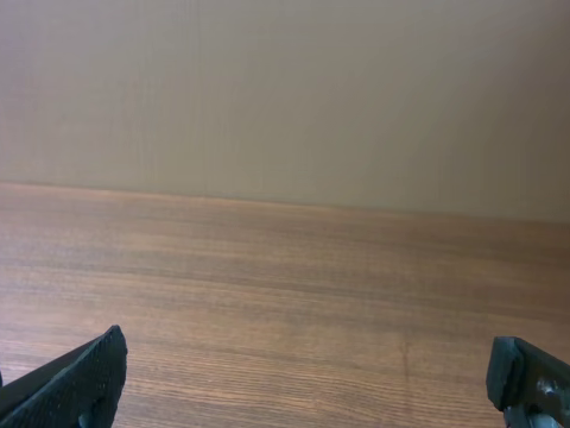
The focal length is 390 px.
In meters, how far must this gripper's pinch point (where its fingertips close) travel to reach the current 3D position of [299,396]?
0.234

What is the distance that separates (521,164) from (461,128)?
113 millimetres

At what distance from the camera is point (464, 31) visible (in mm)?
497

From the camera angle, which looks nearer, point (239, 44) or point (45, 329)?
point (45, 329)

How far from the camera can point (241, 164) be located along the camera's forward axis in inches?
24.65

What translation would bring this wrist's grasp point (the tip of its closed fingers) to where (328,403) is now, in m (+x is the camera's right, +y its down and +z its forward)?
(0.027, 0.112, 0.201)

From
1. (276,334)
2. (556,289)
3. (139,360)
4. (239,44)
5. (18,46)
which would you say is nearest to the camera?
(139,360)

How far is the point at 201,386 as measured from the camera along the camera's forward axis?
1.021 ft

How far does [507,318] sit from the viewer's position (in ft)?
1.258

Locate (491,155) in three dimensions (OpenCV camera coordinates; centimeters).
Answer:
(31.3, -8.9, 56.1)

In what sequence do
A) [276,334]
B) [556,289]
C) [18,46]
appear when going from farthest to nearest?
1. [18,46]
2. [556,289]
3. [276,334]

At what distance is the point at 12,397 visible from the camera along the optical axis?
0.065 metres

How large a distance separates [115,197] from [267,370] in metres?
0.437

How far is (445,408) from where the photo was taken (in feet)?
0.950

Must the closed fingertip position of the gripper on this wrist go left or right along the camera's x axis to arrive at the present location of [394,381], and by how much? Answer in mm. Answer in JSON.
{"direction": "right", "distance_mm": 85}

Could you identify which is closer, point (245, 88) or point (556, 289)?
point (556, 289)

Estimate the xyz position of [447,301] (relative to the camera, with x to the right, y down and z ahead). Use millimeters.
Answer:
(177, 95, 408)

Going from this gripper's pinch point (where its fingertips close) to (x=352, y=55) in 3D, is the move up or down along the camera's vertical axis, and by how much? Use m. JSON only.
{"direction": "up", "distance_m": 0.257}

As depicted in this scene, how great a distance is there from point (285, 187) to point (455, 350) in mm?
368

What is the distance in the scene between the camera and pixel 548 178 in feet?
1.849

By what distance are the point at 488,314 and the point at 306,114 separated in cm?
36.4

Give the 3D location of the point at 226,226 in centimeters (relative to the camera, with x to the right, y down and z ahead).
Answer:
(-8.3, 1.8, 56.1)

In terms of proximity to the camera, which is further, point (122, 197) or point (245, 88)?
point (122, 197)

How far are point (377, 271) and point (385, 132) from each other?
0.225 metres

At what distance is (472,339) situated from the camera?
1.166ft

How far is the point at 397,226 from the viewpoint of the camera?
1.866ft

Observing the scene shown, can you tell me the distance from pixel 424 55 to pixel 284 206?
0.993 feet
